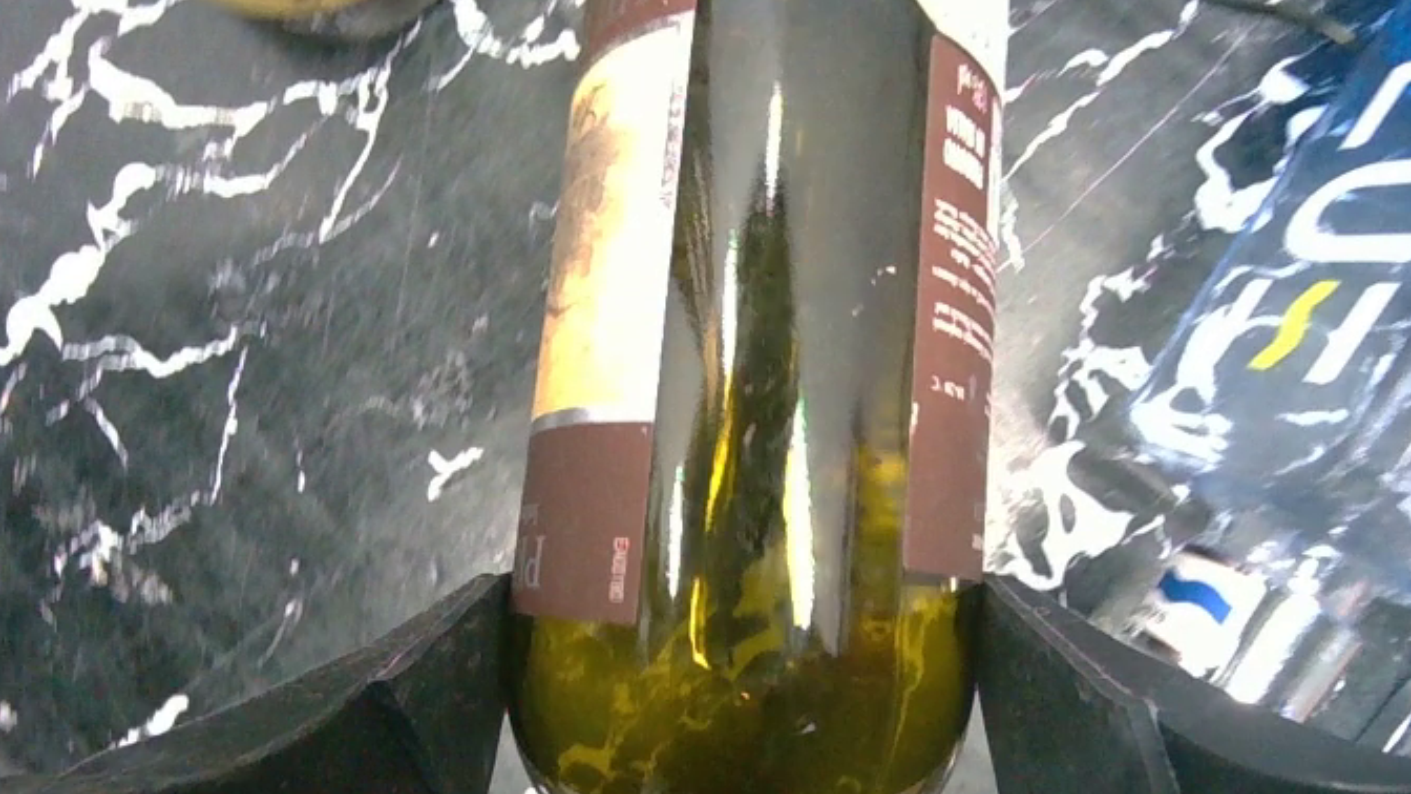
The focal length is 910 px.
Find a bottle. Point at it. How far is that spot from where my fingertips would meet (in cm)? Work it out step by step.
Where the fingertips would meet: at (747, 590), depth: about 14.9 cm
Bottle: at (742, 685), depth: about 10.7 cm
Ahead = object depth - fingertip depth = 10.7 - 14.9 = -4.2 cm
Right of the fingertips: about 0.0 cm
Down from the fingertips: about 0.6 cm
Distance = sqrt(ahead^2 + right^2 + down^2) = sqrt((-4.2)^2 + 0.0^2 + 0.6^2) = 4.2 cm
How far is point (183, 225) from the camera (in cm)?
21.5
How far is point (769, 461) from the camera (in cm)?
11.1
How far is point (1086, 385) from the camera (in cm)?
21.6
